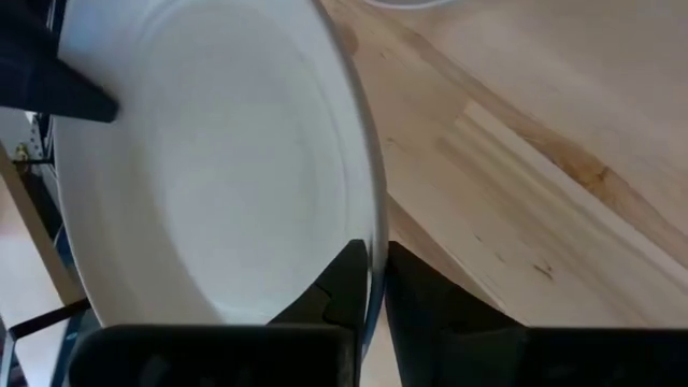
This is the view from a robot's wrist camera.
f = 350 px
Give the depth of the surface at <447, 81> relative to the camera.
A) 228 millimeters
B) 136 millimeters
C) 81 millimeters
A
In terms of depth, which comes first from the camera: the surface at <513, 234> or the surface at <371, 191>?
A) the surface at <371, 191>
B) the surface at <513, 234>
A
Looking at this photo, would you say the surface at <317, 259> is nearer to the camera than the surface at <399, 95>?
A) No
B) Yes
B
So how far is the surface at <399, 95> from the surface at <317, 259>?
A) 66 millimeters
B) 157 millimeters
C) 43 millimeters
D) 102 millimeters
B
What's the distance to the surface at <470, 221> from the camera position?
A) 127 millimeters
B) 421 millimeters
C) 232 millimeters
C
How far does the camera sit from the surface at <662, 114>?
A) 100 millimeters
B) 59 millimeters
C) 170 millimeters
C
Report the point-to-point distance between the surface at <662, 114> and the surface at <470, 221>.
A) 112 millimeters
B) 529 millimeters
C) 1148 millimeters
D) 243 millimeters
A
